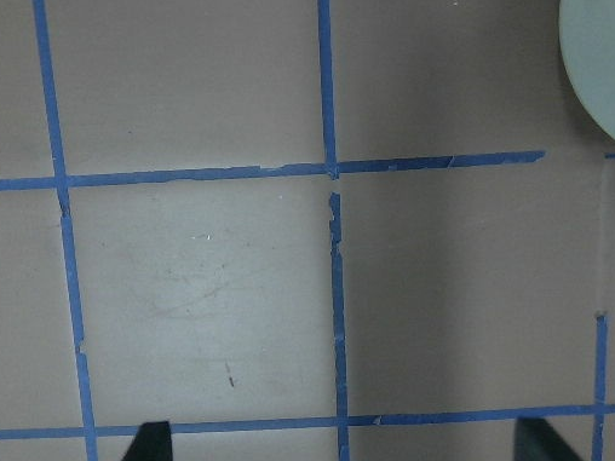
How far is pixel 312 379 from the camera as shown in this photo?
0.519 meters

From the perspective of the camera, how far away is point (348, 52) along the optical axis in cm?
47.2

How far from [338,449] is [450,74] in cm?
35.5

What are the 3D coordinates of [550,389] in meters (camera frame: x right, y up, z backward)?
(0.224, -0.147, -0.523)

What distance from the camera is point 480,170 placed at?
0.490 meters

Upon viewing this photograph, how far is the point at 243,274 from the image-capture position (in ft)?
1.647

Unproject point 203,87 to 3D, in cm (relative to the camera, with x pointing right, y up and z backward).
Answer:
(-8.8, 12.1, -47.5)

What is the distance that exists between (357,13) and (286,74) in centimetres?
7.7

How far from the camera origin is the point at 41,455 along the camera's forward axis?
528 millimetres

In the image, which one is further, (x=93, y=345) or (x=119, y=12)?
(x=93, y=345)

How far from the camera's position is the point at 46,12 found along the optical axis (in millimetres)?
464

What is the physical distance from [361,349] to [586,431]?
0.227 m

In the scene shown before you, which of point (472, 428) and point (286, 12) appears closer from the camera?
point (286, 12)

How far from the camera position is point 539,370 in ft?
1.706

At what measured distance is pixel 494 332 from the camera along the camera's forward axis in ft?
1.684

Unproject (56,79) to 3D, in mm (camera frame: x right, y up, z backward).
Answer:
(-214, 129, -473)

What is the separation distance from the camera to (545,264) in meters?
0.504

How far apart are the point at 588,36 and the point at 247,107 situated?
0.266 meters

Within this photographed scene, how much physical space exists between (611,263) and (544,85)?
169mm

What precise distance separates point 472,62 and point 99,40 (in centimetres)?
31.4

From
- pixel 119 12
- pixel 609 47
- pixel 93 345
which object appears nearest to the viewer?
pixel 609 47

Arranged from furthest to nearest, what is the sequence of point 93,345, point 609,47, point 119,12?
point 93,345 → point 119,12 → point 609,47
